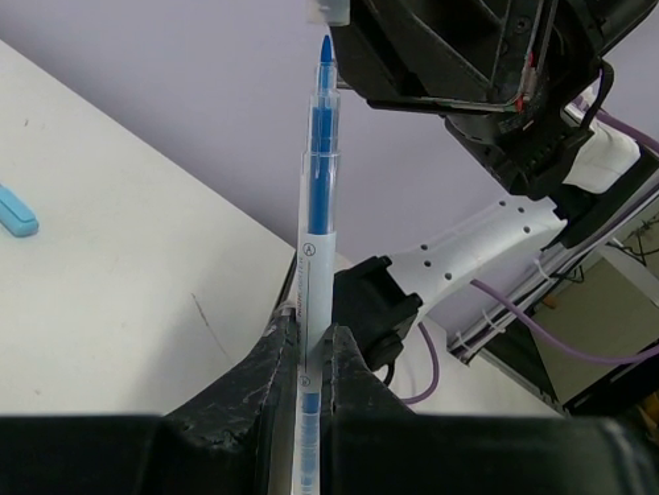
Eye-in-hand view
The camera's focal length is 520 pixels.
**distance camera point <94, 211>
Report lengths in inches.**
Point <94, 211> sits about 20.6 in away.

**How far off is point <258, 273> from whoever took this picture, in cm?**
63.1 cm.

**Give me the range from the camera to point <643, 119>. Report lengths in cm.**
That's 63.4 cm.

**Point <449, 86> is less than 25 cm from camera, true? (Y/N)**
Y

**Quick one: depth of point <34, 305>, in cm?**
That's 40.1 cm.

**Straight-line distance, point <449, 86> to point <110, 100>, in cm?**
About 65.1 cm.

